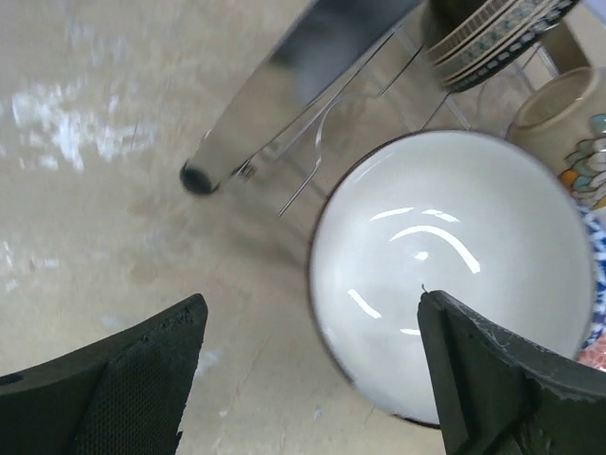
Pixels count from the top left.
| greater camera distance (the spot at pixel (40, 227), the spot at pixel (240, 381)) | spot at pixel (240, 381) |
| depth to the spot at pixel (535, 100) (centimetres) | 28.5 |
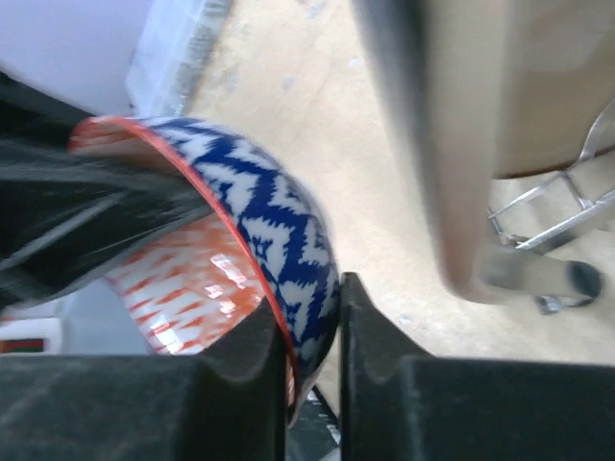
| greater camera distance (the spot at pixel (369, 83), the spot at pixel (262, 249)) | spot at pixel (369, 83) |
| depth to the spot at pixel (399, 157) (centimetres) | 29.7 |
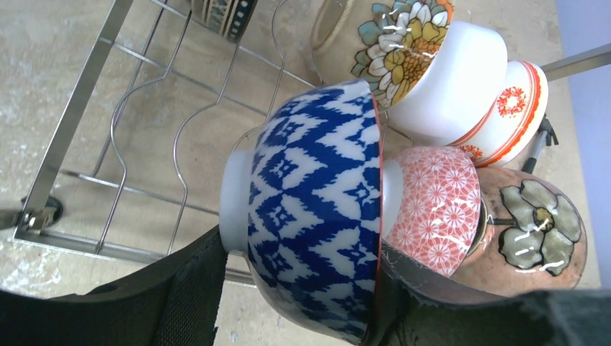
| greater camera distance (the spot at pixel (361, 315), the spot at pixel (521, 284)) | spot at pixel (521, 284) |
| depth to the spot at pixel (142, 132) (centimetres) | 23.7 |
